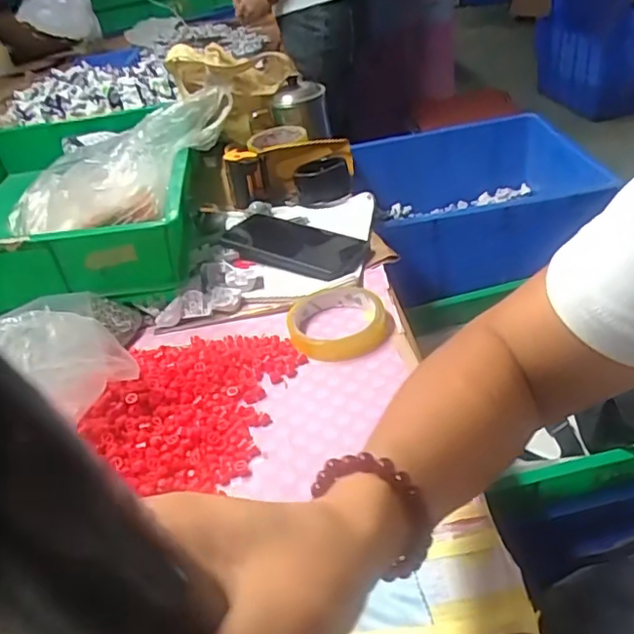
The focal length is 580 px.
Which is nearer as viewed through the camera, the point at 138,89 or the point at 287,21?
the point at 138,89

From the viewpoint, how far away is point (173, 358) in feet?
1.74

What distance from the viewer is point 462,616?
12.57 inches

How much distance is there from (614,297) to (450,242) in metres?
0.82

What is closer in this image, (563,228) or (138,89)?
(563,228)

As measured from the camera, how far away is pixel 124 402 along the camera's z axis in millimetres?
472

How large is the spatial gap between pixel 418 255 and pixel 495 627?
2.628 feet

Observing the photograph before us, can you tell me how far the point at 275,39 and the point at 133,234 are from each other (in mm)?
1958

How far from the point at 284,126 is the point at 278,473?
0.63 meters

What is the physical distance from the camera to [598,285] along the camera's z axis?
0.879 feet

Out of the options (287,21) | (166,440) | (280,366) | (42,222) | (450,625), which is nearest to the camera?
(450,625)

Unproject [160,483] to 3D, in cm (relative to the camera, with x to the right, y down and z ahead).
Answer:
(-11.3, 12.0, 41.9)

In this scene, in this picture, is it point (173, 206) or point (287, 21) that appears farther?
point (287, 21)

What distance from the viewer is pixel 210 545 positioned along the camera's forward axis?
16.1 centimetres

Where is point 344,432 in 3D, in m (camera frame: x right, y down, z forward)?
(0.021, 0.089, 0.447)

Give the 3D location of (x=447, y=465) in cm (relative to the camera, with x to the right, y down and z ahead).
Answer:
(5.9, 6.7, 26.2)

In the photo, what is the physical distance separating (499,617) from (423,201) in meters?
1.26

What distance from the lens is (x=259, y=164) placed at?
0.79 m

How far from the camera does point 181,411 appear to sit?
0.48 metres

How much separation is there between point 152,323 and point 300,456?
0.27m

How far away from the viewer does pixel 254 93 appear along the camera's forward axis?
980mm

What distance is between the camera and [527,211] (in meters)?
1.07

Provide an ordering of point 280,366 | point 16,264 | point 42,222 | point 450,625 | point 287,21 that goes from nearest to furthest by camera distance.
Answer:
point 450,625
point 280,366
point 16,264
point 42,222
point 287,21
